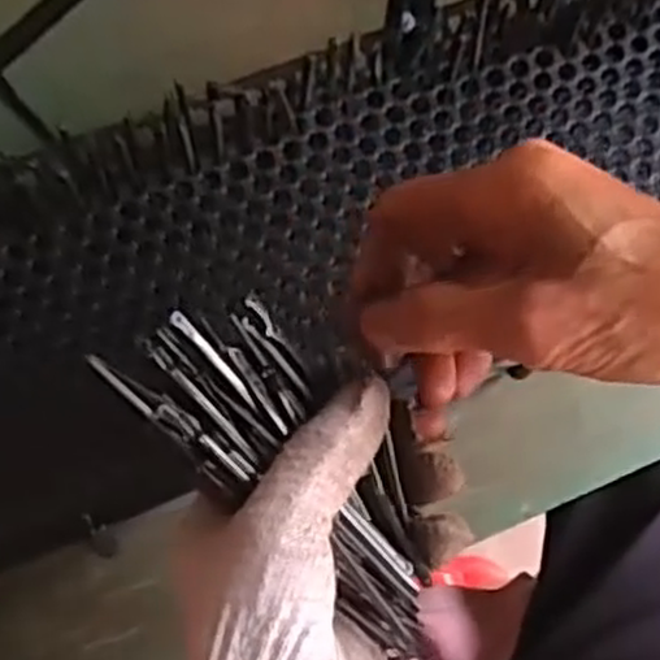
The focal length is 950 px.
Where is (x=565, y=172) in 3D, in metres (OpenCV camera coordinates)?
(0.068, -0.043, 0.280)

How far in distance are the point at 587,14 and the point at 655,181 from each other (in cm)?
7.8

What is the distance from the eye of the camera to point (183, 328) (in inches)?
12.11

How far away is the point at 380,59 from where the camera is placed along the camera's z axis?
427mm

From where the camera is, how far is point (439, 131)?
0.42 metres

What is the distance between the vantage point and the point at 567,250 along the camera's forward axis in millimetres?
275

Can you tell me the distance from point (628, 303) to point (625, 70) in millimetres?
198

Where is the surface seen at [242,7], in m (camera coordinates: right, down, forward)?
(-0.042, -0.157, 0.523)

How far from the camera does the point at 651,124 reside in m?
0.42

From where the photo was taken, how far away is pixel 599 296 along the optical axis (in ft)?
0.89

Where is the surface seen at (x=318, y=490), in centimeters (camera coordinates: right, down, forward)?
(-0.3, 5.0, 29.0)

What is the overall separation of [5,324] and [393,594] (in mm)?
190

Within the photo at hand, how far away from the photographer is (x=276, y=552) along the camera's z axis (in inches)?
10.93

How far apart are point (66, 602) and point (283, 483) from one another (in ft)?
0.62

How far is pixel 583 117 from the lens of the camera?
42.5 cm

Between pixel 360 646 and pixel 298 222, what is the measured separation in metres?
0.18

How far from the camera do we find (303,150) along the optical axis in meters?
0.41
